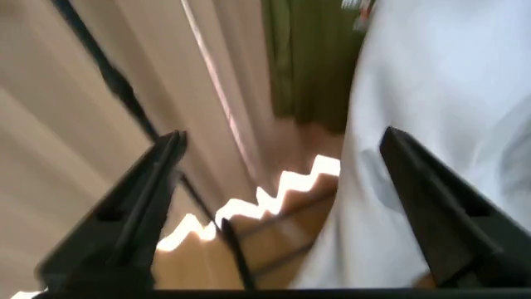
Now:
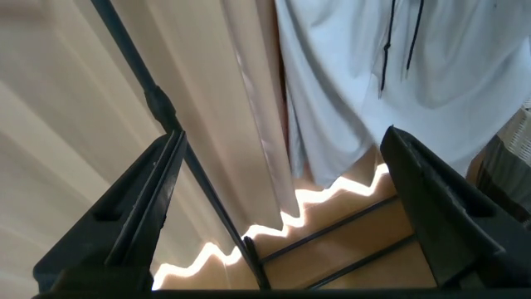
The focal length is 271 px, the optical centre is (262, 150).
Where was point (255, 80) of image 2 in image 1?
[218, 63]
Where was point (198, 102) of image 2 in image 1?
[166, 82]
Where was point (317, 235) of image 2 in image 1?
[290, 214]
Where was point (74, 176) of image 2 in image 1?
[53, 150]
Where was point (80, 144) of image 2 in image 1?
[57, 119]
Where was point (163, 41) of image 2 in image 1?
[129, 25]
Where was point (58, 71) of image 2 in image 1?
[32, 50]
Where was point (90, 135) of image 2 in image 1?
[66, 112]
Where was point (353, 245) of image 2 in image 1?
[322, 223]
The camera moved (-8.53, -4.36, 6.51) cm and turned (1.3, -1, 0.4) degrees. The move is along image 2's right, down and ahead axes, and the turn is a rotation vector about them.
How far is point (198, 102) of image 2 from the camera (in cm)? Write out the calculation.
Match in image 1: (166, 82)
Lens distortion: small
Corrected for the turn = (166, 82) rotated by (-1.3, 1, -0.4) degrees = (171, 90)
Parallax in x = 171 - 198 = -27 px
Pixels from centre = 171 - 262 = -91 px
Depth = (focal length × move right - pixels from centre × move ahead) / parallax = (271 × (-8.53) - (-91) × 6.51) / (-27) = (-2311.63 - (-592.41)) / (-27) = -1719.22 / (-27) = 63.7 cm
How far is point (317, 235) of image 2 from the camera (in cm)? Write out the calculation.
Match in image 1: (290, 214)
Lens distortion: small
Corrected for the turn = (290, 214) rotated by (-1.3, 1, -0.4) degrees = (295, 220)
Parallax in x = 295 - 317 = -22 px
Pixels from centre = 295 - 262 = 33 px
Depth = (focal length × move right - pixels from centre × move ahead) / parallax = (271 × (-8.53) - 33 × 6.51) / (-22) = (-2311.63 - 214.83) / (-22) = -2526.46 / (-22) = 114.8 cm
